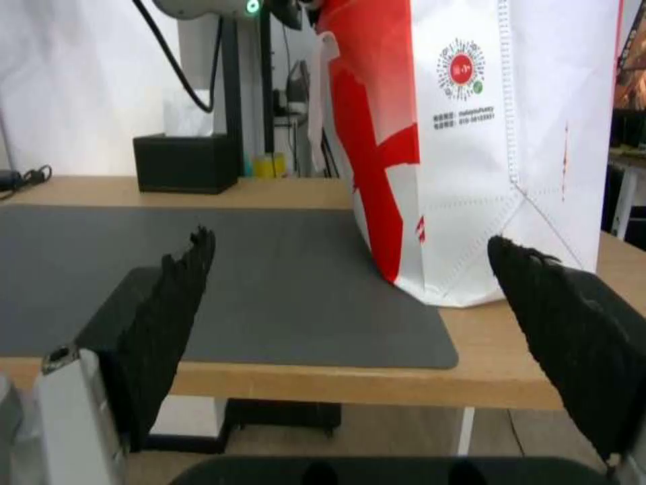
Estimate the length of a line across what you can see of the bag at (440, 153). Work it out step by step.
Real span ~ 27.9 cm
Opposite edges: (340, 153), (607, 153)
Apparent span = 607 - 340 = 267 px
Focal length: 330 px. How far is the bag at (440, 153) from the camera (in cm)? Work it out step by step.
Depth = focal length * real span / apparent span = 330 * 27.9 / 267 = 34.5 cm
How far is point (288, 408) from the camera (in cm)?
127.5
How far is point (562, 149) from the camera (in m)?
0.323
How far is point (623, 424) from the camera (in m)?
0.073
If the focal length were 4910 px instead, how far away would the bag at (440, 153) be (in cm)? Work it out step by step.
Depth = focal length * real span / apparent span = 4910 * 27.9 / 267 = 513.1 cm
